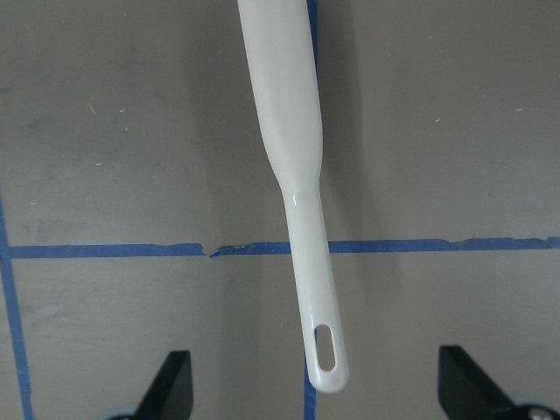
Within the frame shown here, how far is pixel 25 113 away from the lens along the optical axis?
344 mm

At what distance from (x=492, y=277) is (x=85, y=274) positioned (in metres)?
0.373

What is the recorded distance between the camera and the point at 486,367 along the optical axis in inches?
15.35

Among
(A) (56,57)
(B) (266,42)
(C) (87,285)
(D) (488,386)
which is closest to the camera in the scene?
(D) (488,386)

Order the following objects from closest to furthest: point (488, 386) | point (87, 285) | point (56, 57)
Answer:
1. point (488, 386)
2. point (56, 57)
3. point (87, 285)

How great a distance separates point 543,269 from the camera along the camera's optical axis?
377 mm

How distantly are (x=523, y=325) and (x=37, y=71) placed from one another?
0.493m

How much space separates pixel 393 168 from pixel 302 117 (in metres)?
0.107

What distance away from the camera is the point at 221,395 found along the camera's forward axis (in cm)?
38.6

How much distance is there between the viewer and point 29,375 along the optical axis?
0.377 metres

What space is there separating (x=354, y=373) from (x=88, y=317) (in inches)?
9.96

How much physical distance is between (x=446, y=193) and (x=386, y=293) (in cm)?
10.6

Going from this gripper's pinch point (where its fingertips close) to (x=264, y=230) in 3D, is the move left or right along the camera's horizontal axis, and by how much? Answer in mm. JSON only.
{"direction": "left", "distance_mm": 27}

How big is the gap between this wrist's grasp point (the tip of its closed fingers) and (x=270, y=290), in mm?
214

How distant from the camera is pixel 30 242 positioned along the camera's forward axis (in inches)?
14.15

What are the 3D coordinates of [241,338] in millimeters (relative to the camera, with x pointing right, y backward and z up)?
(-37, -378, -118)

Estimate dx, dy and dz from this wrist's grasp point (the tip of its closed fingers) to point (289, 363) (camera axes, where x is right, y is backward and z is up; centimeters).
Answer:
(-0.5, -22.3, -8.6)

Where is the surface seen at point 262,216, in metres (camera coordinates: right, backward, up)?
(-0.016, -0.362, -0.005)

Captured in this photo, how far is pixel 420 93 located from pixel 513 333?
0.799ft

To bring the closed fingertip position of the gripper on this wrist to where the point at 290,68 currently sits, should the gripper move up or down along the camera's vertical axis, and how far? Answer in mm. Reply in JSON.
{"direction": "up", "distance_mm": 162}

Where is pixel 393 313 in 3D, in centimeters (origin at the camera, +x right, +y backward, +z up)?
(10.5, -37.9, -9.5)

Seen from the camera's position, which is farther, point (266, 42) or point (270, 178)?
point (270, 178)

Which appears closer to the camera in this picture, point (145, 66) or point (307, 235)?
point (307, 235)

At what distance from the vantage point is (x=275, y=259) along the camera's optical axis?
368 millimetres

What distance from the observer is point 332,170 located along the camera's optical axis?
358 mm

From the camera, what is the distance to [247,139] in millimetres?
352

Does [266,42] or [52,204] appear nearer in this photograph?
[266,42]
